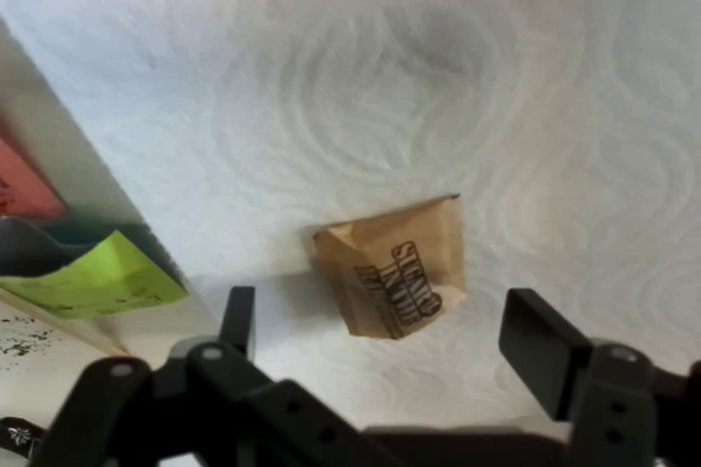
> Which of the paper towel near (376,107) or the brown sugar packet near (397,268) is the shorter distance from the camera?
The paper towel
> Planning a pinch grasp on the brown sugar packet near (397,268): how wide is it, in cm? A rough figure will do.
4 centimetres
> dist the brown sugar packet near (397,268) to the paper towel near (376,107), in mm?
51 millimetres
